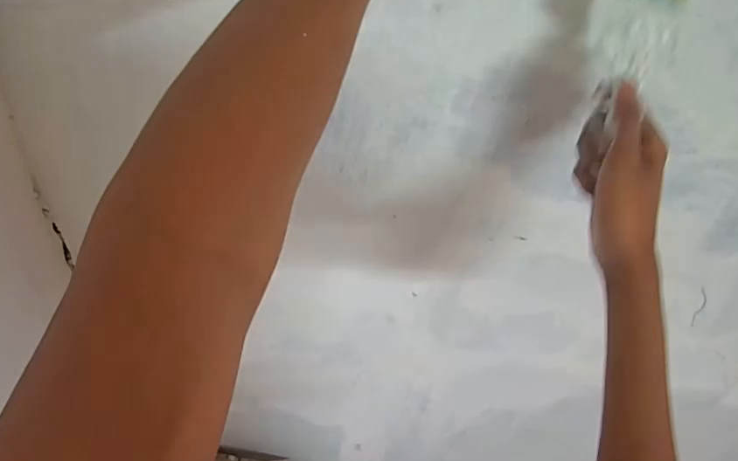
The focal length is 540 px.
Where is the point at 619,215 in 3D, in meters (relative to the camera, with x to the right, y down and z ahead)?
(0.168, -0.014, 0.336)

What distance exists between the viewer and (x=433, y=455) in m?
1.070

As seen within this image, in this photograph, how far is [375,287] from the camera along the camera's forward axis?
0.651m

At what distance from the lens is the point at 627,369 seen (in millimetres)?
335

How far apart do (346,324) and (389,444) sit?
17.25 inches

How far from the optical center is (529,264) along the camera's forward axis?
601 millimetres

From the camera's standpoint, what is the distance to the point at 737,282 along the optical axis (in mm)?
568

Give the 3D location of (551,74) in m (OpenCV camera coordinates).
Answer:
(0.154, -0.136, 0.428)

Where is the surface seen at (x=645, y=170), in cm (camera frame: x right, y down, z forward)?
(18.9, -4.6, 33.4)

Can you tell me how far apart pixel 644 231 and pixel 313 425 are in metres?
0.784

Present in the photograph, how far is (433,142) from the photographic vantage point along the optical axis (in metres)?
0.490

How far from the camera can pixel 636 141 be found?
0.332m

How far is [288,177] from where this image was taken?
7.84 inches

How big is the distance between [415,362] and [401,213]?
300 mm

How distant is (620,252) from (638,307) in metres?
0.039

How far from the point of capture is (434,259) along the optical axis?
1.988 ft
